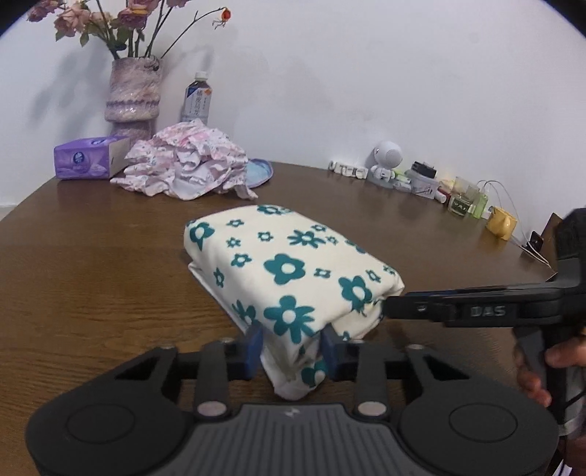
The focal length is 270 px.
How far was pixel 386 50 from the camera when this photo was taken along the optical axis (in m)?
0.56

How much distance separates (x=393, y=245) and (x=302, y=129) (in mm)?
447

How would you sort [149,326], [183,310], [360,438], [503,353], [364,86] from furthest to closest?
[364,86]
[503,353]
[183,310]
[149,326]
[360,438]

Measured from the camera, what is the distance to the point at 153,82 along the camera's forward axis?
43.5 centimetres

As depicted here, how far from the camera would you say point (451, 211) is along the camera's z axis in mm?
726

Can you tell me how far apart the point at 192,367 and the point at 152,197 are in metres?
0.36

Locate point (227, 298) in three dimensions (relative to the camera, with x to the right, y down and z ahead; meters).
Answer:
(-0.049, 0.026, 0.201)

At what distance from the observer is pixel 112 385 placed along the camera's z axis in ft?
0.20

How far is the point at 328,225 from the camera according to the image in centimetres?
41.0

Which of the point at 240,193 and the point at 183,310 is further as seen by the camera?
the point at 240,193

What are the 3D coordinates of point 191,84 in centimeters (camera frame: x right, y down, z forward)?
(-23.2, -41.7, 49.5)

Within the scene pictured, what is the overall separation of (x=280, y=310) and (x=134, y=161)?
1.371 feet

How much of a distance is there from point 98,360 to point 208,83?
25.80 inches

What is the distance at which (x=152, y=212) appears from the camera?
33.1 centimetres

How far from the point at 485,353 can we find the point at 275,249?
0.25 meters

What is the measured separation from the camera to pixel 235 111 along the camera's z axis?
0.60 meters

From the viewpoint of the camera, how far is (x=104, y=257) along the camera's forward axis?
0.23 m

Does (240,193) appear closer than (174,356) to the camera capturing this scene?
No

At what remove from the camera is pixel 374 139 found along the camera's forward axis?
0.72m

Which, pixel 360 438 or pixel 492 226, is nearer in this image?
pixel 360 438

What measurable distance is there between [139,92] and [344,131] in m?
0.54

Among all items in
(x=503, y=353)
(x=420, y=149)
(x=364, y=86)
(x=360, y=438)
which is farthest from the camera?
(x=420, y=149)

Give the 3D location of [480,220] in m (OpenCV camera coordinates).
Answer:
(0.657, -0.156, 0.777)
